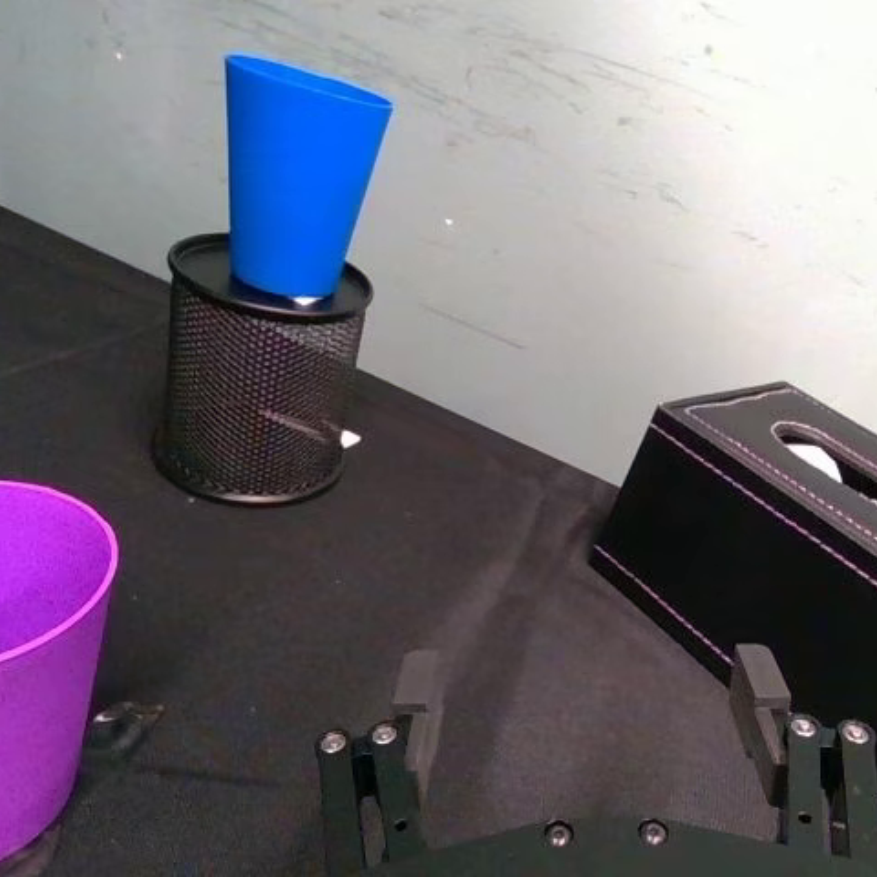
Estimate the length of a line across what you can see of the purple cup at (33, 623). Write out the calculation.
Actual size ≈ 9.0 cm
Opposite edges: (33, 485), (33, 839)
Apparent size = 839 - 485 = 354 px
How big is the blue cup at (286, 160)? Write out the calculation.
Actual size ≈ 9.3 cm
Opposite edges: (250, 283), (312, 73)
Apparent size = √((312 - 250)² + (283 - 73)²) = 219 px
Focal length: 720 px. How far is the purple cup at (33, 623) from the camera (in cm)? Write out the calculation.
Distance from the camera = focal length · actual size / apparent size = 720 · 9.0 / 354 = 18.3 cm
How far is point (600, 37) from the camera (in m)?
0.59
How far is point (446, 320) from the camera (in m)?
0.74
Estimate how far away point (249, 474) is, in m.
0.32
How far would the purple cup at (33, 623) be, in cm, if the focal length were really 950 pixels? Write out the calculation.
Distance from the camera = focal length · actual size / apparent size = 950 · 9.0 / 354 = 24.2 cm
